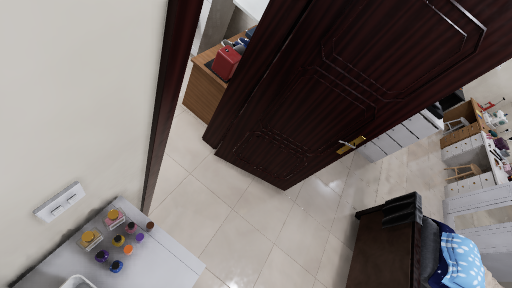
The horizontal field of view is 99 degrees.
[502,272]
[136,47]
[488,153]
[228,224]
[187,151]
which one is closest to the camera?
[136,47]

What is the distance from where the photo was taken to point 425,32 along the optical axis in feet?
3.278

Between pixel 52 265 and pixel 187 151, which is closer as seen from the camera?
pixel 52 265

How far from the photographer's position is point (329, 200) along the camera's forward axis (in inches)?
105.34

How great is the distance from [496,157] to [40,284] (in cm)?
568.8

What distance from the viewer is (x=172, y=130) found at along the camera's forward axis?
7.245 feet

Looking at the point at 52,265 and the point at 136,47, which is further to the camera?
the point at 52,265

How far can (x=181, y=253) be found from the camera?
0.757 meters

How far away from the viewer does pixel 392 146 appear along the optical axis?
306.3cm

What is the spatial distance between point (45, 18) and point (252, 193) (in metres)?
2.148

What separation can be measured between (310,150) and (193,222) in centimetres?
115.7

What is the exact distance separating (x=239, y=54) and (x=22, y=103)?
1.780 m

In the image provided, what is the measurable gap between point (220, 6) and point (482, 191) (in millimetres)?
4504

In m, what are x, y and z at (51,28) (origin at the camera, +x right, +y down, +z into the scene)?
(-0.209, -0.118, 0.226)

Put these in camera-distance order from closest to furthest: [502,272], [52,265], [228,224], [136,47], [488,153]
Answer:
[136,47] < [52,265] < [228,224] < [502,272] < [488,153]

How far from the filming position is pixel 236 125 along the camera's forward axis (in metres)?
1.829

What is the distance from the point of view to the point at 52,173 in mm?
391

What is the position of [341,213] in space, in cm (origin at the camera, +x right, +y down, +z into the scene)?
(102.8, 83.6, 266.0)

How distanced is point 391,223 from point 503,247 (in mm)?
1796

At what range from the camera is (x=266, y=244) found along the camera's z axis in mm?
2068

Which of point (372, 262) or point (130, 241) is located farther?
point (372, 262)

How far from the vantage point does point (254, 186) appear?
2.312 metres

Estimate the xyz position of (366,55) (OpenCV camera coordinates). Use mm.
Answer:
(570, -457, 1141)
